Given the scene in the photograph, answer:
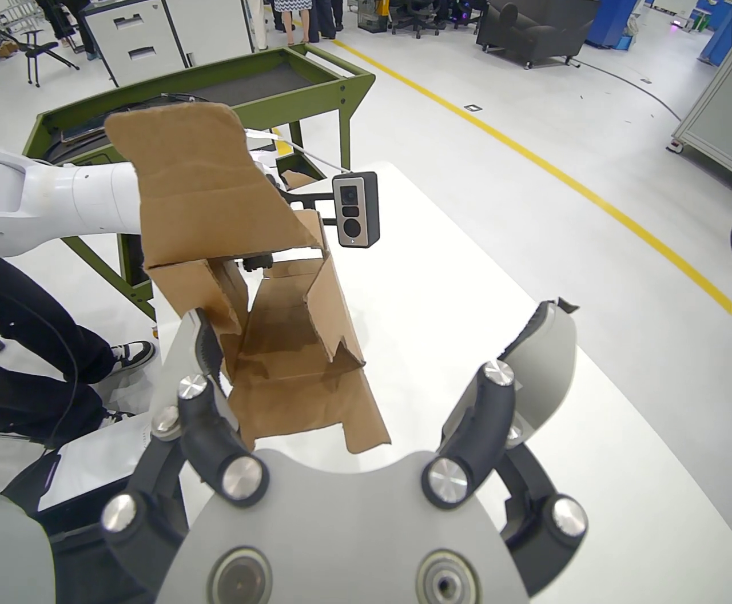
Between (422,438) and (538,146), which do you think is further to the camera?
(538,146)

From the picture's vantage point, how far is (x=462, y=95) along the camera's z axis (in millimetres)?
2388

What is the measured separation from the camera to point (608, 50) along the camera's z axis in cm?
344.7

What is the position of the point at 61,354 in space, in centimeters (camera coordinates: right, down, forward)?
(-77.7, 16.4, 69.1)

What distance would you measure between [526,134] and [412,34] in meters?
2.80

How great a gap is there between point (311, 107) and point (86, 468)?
93.9 cm

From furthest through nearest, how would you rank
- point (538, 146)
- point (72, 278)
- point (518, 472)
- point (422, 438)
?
point (538, 146)
point (72, 278)
point (422, 438)
point (518, 472)

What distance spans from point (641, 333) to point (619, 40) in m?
5.10

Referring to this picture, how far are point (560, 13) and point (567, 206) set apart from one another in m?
2.71

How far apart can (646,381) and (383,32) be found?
186.82 inches

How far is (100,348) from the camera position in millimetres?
841

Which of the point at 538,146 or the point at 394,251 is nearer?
the point at 394,251

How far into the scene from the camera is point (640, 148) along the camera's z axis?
1.91 m

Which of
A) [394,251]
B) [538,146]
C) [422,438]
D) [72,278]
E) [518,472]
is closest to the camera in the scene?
[518,472]

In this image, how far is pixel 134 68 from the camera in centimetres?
108.6

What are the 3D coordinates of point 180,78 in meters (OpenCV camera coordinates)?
(-0.435, -0.540, 0.654)

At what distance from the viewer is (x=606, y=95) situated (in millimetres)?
2468

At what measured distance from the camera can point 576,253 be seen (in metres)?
1.33

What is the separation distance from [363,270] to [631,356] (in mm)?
1247

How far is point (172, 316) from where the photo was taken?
485 mm

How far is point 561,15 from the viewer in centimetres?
248.7

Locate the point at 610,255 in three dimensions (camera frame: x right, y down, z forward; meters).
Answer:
(1.308, -0.190, 1.313)

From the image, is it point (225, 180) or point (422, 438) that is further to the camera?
point (422, 438)
